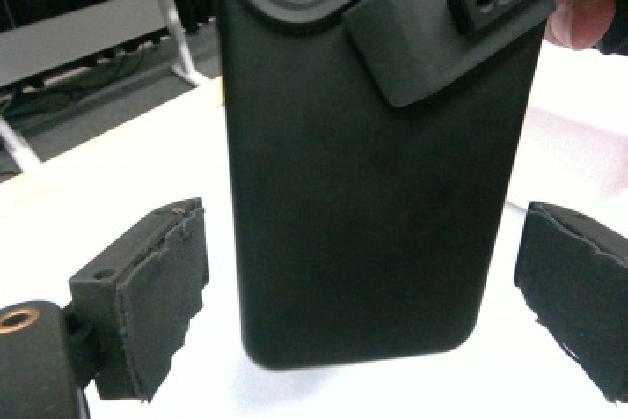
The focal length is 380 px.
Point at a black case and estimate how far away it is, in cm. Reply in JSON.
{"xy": [377, 92], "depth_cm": 7.5}
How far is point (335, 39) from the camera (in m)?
0.071
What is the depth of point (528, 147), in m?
0.266
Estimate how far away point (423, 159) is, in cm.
8.2
